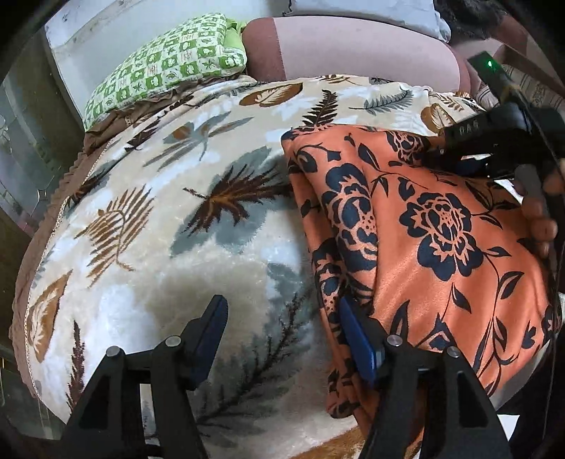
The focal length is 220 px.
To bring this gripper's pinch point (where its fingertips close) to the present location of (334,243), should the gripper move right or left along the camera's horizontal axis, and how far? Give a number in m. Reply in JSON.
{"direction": "right", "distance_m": 0.031}

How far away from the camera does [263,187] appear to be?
21.1 cm

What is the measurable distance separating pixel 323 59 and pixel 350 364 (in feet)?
2.111

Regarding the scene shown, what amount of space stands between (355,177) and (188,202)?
16.5 cm

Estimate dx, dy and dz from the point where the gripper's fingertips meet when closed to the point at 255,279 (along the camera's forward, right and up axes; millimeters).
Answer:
(26, -19, 8)

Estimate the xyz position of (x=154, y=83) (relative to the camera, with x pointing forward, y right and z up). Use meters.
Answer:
(0.349, -0.310, 0.389)

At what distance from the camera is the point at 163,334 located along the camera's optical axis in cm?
13.2

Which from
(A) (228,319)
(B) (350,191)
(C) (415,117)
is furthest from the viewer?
(C) (415,117)

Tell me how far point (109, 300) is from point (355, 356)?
0.202 metres

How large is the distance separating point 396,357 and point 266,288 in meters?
0.104

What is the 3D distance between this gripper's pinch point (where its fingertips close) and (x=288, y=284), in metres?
0.023

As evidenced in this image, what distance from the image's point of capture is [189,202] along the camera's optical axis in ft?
0.682

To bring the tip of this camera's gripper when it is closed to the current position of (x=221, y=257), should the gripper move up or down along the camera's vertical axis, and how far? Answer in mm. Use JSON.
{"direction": "up", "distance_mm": 23}

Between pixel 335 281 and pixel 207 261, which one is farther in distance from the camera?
pixel 207 261

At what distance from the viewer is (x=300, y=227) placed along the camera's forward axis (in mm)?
179

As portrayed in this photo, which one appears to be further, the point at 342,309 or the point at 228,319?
the point at 228,319

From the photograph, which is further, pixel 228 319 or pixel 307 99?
pixel 307 99

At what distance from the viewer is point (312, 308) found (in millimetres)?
142

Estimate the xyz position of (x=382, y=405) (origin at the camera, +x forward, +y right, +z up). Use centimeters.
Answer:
(4.4, 2.9, -4.7)

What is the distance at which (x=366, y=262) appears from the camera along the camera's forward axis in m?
0.101

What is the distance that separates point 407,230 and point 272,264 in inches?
3.88

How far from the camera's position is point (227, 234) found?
0.181m

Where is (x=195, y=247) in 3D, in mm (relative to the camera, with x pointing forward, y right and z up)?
(175, -73, -4)

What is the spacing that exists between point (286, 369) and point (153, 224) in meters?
0.184

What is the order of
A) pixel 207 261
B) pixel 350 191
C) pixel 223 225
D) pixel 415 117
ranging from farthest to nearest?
1. pixel 415 117
2. pixel 223 225
3. pixel 207 261
4. pixel 350 191

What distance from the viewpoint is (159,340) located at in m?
0.129

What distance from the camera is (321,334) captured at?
5.20 inches
